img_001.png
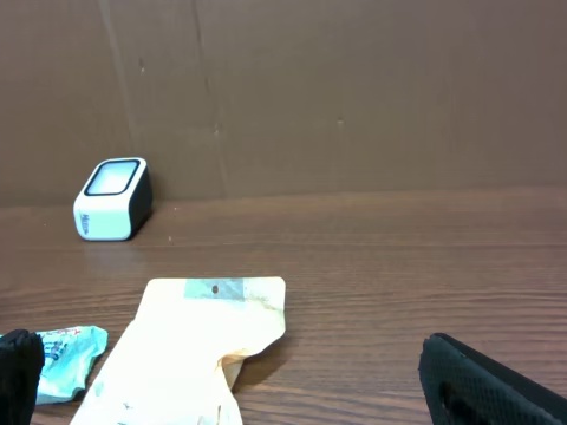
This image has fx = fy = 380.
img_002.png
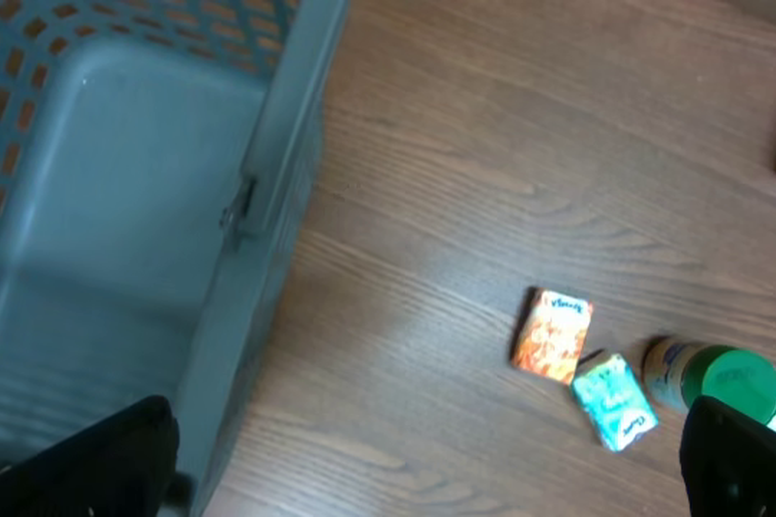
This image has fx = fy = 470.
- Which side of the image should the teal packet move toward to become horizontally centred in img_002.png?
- Left
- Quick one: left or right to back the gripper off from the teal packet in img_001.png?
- Right
